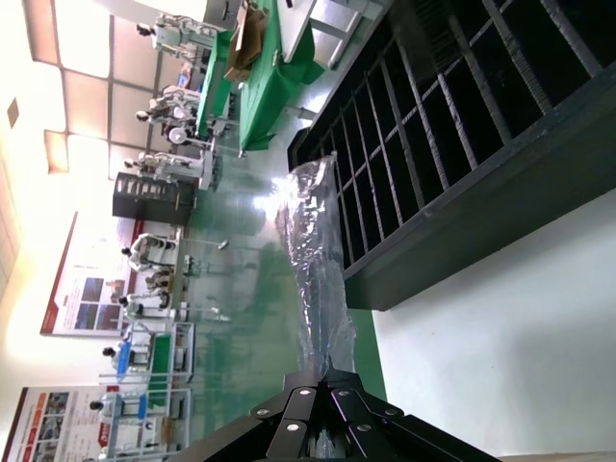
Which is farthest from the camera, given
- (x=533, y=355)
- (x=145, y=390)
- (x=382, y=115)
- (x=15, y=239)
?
(x=15, y=239)

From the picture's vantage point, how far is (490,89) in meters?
0.36

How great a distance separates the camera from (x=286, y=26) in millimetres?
1640

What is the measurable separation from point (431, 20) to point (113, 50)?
23.867 feet

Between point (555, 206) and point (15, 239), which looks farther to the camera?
point (15, 239)

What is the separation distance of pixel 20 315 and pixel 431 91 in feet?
29.03

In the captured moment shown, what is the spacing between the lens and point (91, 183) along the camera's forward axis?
862.9cm

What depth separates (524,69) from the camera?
0.33 m

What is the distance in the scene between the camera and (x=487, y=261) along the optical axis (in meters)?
0.49

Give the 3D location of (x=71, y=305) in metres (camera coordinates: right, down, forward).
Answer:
(-4.678, 1.530, 7.491)

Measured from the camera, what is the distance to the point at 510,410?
0.43 meters

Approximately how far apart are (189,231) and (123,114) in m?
2.88

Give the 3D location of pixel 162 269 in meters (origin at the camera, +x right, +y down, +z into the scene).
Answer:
(-1.883, 0.536, 4.955)

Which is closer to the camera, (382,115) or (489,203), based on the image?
(489,203)

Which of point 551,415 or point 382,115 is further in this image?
point 382,115

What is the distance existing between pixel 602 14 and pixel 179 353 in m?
7.29

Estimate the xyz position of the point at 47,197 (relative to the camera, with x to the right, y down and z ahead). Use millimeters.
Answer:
(-5621, -684, 8153)

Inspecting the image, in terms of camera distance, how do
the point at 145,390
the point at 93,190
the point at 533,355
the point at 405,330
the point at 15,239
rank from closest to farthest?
the point at 533,355
the point at 405,330
the point at 145,390
the point at 15,239
the point at 93,190

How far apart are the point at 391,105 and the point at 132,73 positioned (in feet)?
24.36

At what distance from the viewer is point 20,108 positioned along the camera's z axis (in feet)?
21.76

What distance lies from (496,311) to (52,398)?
839.9cm

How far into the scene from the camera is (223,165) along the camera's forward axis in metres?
6.43

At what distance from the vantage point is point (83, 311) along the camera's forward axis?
7.53m
